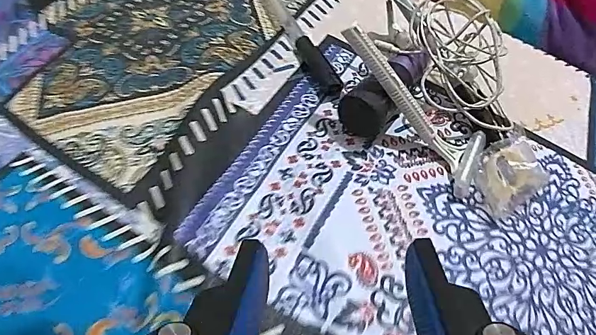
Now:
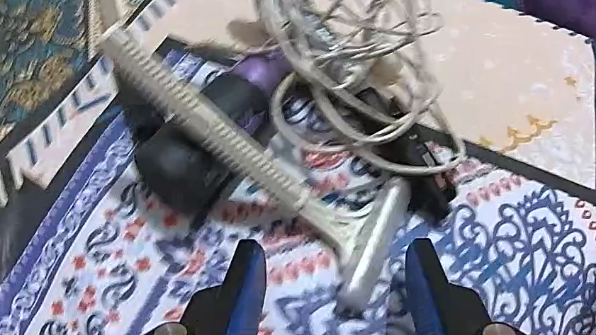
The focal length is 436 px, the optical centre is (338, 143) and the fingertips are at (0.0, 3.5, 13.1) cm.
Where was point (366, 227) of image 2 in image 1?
[465, 154]
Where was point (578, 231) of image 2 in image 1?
[575, 180]
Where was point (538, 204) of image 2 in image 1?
[552, 161]
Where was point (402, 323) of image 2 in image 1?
[483, 208]
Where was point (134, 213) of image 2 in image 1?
[325, 135]
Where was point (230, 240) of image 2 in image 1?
[388, 155]
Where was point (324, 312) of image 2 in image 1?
[442, 197]
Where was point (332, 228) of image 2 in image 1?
[446, 153]
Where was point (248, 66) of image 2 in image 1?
[400, 60]
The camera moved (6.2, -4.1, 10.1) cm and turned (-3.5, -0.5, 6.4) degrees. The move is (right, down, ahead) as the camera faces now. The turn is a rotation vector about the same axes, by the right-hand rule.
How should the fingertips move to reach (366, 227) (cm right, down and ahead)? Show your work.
Match in image 1: (465, 154)
Lens distortion: small
Without the rotation = (465, 154) rotated by (3.5, 0.5, -6.4) degrees = (468, 113)
Parallax in y = 113 − 227 = -114 px
Pixels from centre = 113 − 143 = -30 px
Depth = (focal length × move down − pixels from centre × move ahead) ÷ parallax = (436 × (-4.1) − (-30) × 10.1) ÷ (-114) = (-1787.6 − (-303)) ÷ (-114) = -1484.6 ÷ (-114) = 13.0 cm
Right of the camera = (x − centre x) × depth ÷ focal length = (366 − 338) × 13.0 ÷ 436 = 0.8 cm
Down from the camera = (y − centre y) × depth ÷ focal length = (227 − 143) × 13.0 ÷ 436 = 2.5 cm
Offset = (right, down, depth) − fingertips = (0.8, 2.5, 13.0) − (0.0, 3.5, 13.1) = (0.8, -1.0, -0.1) cm
If I closed now, would that point be between the fingertips? yes
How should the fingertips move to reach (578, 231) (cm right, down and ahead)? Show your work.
Match in image 1: (575, 180)
Lens distortion: too large to triangulate
Depth by eye ≈ 14.1 cm
Right of the camera ≈ 8.8 cm
Down from the camera ≈ 3.2 cm
Offset = (right, down, depth) − fingertips = (8.8, 3.2, 14.1) − (0.0, 3.5, 13.1) = (8.8, -0.3, 1.0) cm
If I closed now, would that point be between the fingertips? no
